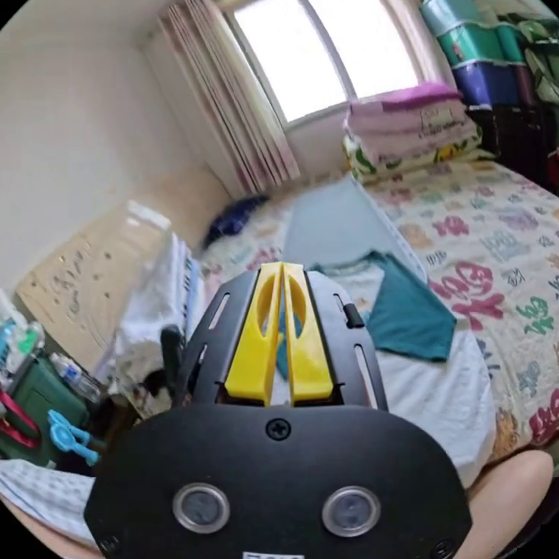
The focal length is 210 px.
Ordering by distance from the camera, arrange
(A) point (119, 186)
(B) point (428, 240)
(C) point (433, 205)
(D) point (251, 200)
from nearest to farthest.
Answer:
(B) point (428, 240) → (C) point (433, 205) → (A) point (119, 186) → (D) point (251, 200)

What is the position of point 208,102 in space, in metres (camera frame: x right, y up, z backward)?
(-0.689, 1.689, -1.497)

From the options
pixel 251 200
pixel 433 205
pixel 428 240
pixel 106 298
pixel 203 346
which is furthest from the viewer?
pixel 251 200

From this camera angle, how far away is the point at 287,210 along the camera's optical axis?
1503mm

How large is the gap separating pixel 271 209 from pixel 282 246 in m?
0.781

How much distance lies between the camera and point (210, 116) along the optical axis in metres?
1.579

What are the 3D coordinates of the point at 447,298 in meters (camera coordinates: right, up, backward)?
(0.456, -0.056, -0.460)

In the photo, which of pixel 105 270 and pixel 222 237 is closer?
pixel 105 270

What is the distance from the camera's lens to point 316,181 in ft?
5.974

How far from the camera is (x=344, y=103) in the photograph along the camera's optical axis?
149.3 cm

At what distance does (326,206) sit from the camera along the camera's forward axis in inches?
49.15

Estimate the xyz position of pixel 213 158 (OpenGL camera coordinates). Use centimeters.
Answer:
(-69.9, 127.3, -191.2)

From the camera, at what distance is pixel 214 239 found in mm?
1684

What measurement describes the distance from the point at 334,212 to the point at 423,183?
1.876ft

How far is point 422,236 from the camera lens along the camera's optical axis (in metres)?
0.669

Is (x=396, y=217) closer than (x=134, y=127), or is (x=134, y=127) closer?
(x=396, y=217)

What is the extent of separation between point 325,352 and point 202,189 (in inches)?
85.26

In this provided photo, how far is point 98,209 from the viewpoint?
3.350 ft

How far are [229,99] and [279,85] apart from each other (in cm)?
57.3

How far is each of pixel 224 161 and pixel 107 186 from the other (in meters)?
1.196

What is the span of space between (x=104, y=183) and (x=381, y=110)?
1904 mm

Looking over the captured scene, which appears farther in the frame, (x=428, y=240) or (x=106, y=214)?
(x=106, y=214)

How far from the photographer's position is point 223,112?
60.27 inches
